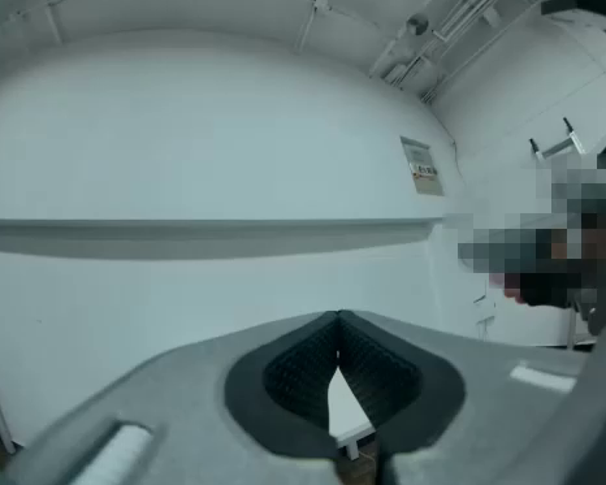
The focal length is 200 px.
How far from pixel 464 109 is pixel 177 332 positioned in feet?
9.843

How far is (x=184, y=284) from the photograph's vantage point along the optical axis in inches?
35.04

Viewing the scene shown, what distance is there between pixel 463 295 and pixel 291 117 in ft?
6.259

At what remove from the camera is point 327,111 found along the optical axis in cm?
116.1

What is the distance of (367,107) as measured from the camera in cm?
130.8

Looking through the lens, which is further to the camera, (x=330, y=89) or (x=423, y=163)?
(x=423, y=163)

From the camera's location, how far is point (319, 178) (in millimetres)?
1024

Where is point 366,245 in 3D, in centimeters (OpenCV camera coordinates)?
(40.2, 2.1, 121.5)

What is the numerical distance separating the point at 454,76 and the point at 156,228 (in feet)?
9.890

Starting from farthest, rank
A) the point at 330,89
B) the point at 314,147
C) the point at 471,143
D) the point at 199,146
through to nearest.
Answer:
1. the point at 471,143
2. the point at 330,89
3. the point at 314,147
4. the point at 199,146

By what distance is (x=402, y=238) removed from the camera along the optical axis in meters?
1.321

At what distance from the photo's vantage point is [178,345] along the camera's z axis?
0.833m

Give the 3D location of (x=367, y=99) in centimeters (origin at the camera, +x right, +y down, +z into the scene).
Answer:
(50.9, -121.2, 133.9)

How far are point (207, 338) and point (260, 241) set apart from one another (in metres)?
0.542

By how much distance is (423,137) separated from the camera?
58.53 inches

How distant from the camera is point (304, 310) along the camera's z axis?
1032mm

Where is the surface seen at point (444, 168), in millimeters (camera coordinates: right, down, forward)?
(1338, -700, 1488)

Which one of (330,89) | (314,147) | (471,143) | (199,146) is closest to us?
(199,146)

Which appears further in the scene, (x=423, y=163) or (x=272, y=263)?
(x=423, y=163)

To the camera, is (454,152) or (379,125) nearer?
(379,125)

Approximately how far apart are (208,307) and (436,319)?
5.063 feet

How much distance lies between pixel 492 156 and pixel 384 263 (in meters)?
1.616

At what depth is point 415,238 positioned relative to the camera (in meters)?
1.367
